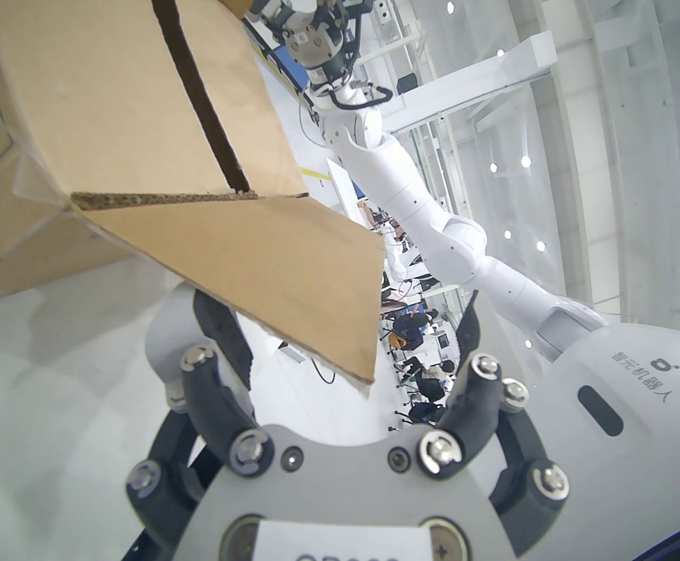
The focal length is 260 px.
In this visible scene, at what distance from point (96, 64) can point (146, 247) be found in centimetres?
10.2

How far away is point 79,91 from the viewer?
9.7cm

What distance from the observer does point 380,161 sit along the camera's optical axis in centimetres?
43.6

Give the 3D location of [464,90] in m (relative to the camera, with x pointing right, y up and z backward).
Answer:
(2.250, 3.666, -4.697)

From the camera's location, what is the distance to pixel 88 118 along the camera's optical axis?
3.87 inches

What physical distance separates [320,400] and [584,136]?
591.8 cm

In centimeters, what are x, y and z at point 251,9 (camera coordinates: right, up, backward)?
(-12.2, 34.2, -29.5)

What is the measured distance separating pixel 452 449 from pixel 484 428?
0.043 feet

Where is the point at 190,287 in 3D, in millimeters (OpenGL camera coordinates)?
(-59, -3, -94)

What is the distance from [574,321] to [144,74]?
2.002 ft

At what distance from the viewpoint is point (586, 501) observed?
0.746ft

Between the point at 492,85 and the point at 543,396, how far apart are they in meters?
6.094

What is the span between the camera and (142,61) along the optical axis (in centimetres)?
13.3

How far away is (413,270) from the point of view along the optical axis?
6.065ft

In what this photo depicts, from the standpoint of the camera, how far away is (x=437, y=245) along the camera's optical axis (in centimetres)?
47.4

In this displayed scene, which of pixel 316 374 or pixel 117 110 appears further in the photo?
pixel 316 374

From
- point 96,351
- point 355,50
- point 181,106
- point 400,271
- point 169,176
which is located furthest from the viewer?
point 400,271

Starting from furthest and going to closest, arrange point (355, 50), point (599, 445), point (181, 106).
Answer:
1. point (355, 50)
2. point (599, 445)
3. point (181, 106)

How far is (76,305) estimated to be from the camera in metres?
0.199

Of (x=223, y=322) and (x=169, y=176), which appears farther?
(x=169, y=176)

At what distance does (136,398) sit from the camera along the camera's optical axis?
0.724 feet

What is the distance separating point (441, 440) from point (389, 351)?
197.65 inches

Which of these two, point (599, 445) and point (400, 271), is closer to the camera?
point (599, 445)
